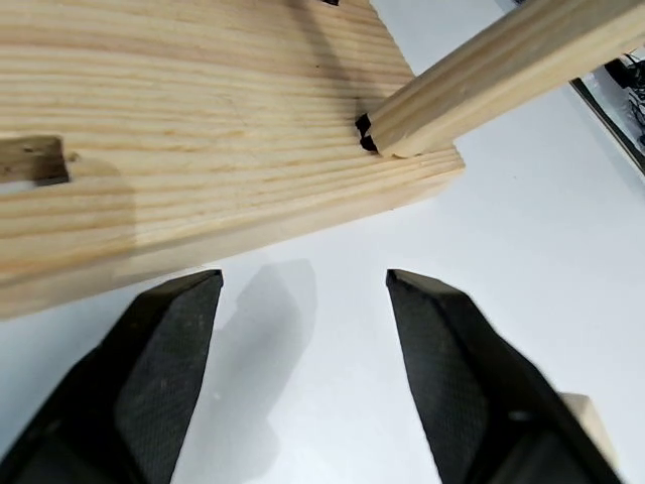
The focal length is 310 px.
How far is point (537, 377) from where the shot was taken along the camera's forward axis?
5.7cm

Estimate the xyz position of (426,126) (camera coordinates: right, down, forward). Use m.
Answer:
(0.044, -0.053, 0.121)

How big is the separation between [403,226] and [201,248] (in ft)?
0.359

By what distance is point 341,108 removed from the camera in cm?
13.7

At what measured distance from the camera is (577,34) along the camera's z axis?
0.085m

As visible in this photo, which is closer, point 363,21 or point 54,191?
point 54,191

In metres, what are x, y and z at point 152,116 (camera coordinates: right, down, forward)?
(-0.051, -0.044, 0.095)

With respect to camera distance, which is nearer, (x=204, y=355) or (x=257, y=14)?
(x=204, y=355)

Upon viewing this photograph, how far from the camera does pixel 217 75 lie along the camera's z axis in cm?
11.2

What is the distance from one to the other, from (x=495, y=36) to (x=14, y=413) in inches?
6.85

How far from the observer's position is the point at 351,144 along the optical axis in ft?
0.432

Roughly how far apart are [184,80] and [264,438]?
12.1 cm

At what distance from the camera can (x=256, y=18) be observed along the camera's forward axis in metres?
0.131

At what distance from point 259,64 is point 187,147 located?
5.4 cm

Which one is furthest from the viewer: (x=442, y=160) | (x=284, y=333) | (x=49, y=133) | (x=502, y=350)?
(x=442, y=160)

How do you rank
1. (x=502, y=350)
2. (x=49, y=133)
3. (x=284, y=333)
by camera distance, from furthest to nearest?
(x=284, y=333) → (x=49, y=133) → (x=502, y=350)

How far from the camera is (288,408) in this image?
0.103 meters

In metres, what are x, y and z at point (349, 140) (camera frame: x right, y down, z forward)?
(0.014, -0.051, 0.132)

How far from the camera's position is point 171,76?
10.3cm

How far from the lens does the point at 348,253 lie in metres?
0.143

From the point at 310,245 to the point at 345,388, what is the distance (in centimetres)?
6.0

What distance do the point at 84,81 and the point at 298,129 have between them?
0.069 metres

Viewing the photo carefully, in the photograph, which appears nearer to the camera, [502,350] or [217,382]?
[502,350]
